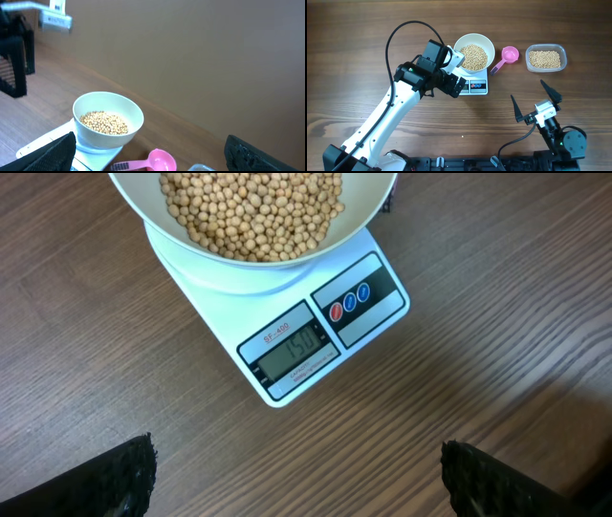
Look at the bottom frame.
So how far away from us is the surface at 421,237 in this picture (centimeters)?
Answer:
28.9
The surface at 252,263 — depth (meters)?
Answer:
0.168
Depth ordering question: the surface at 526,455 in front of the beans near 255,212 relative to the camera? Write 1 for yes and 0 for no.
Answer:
0
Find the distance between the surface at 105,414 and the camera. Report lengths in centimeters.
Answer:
24.6
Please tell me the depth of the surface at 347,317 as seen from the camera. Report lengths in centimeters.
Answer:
25.9
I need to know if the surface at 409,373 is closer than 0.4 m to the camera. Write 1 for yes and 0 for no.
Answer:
1
